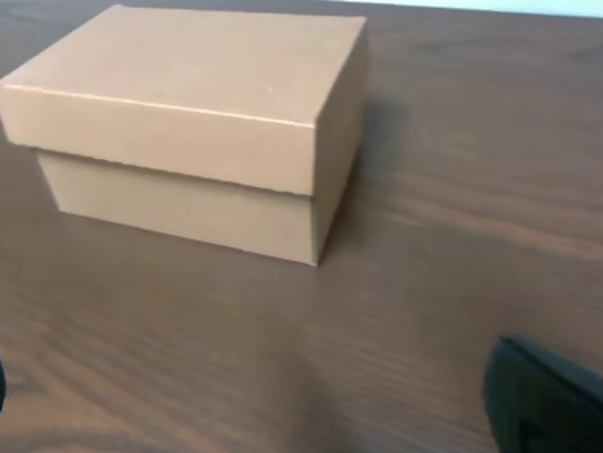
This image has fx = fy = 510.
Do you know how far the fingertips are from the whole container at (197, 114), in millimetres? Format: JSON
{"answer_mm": 177}
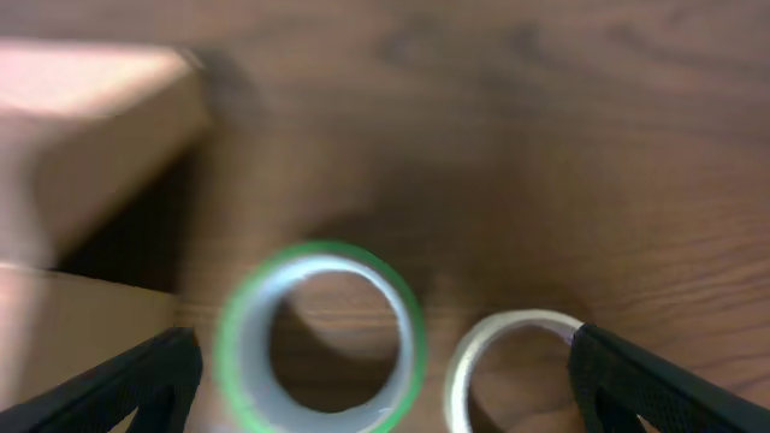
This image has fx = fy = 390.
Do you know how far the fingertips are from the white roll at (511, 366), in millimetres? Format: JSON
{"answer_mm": 143}
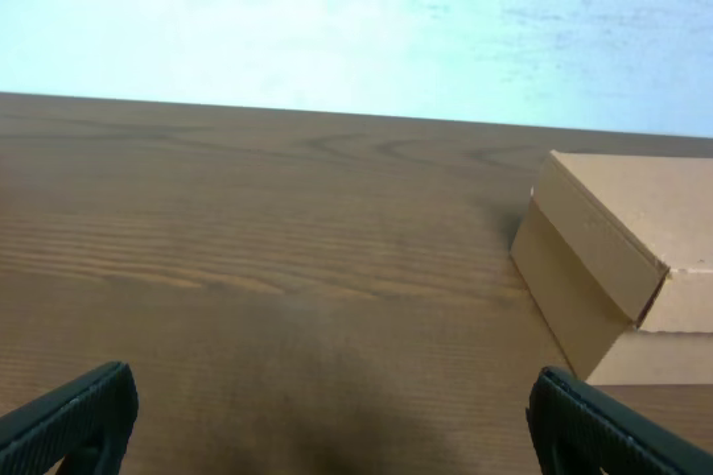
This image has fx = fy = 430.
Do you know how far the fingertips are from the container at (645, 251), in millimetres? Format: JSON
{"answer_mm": 208}
